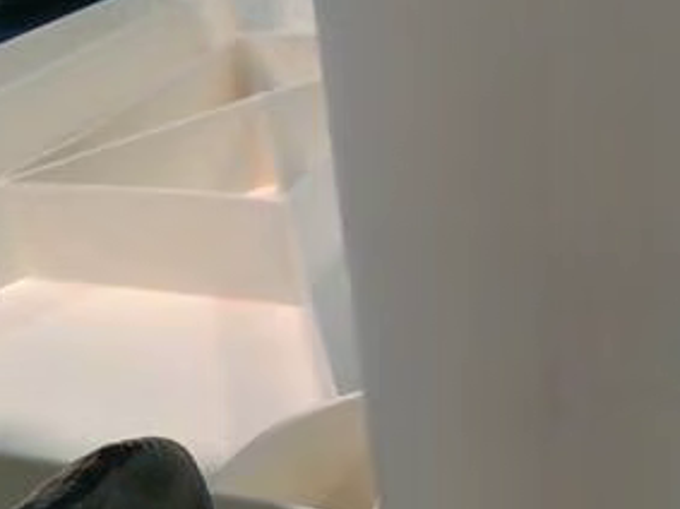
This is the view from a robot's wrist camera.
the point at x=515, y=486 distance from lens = 6 centimeters
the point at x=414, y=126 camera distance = 6 centimeters
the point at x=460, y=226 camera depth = 6 centimeters
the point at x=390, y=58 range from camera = 6 centimeters
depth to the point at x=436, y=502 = 6 centimeters
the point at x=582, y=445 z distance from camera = 6 centimeters
